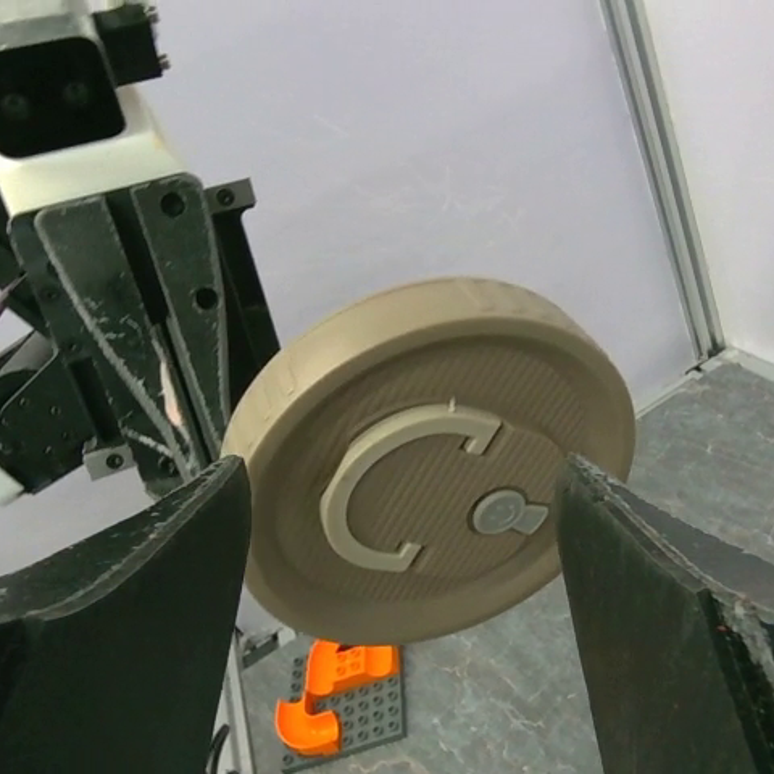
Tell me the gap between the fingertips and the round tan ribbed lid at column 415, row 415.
The round tan ribbed lid at column 415, row 415 is 2.4 cm away.

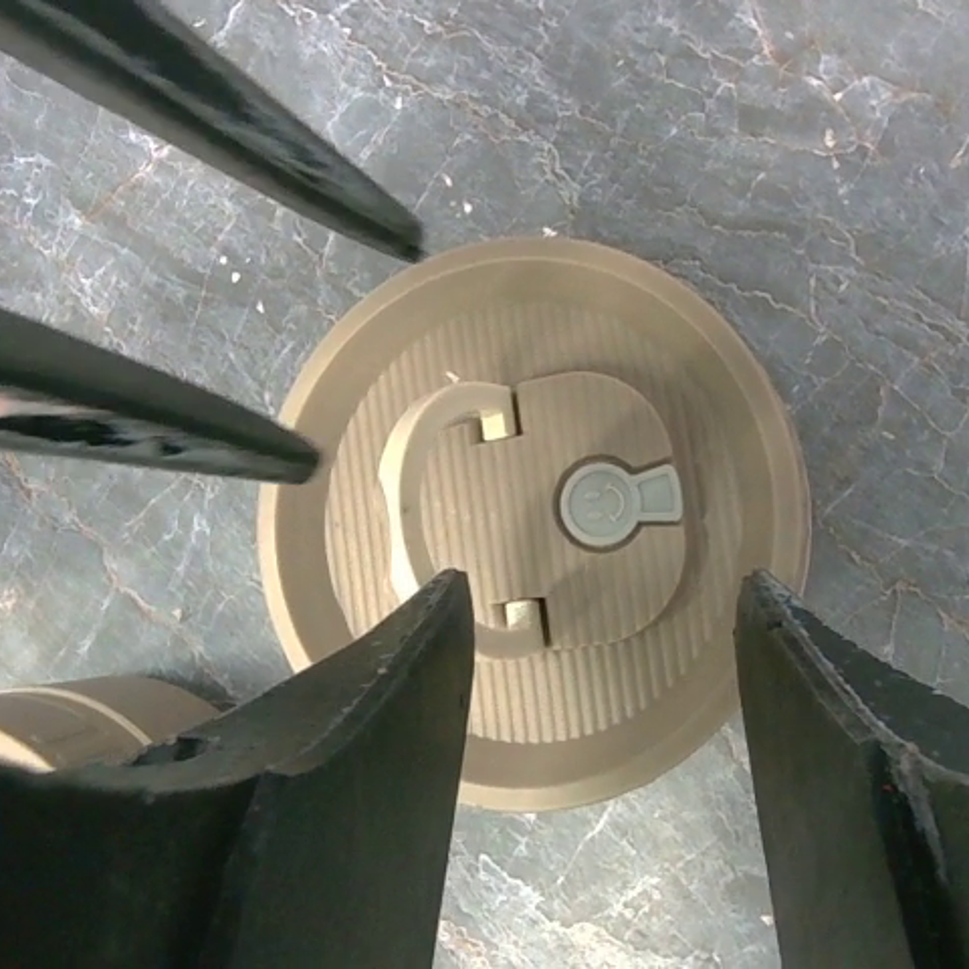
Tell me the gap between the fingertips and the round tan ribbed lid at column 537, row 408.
The round tan ribbed lid at column 537, row 408 is 4.4 cm away.

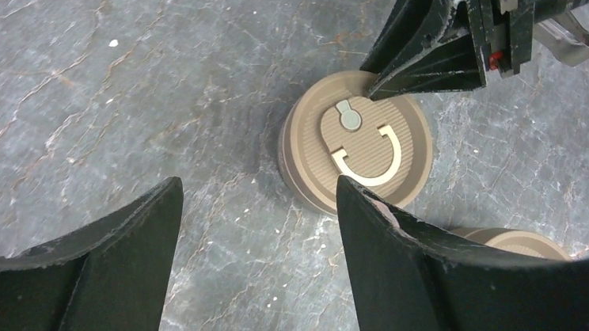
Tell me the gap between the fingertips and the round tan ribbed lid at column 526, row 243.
The round tan ribbed lid at column 526, row 243 is 24.9 cm away.

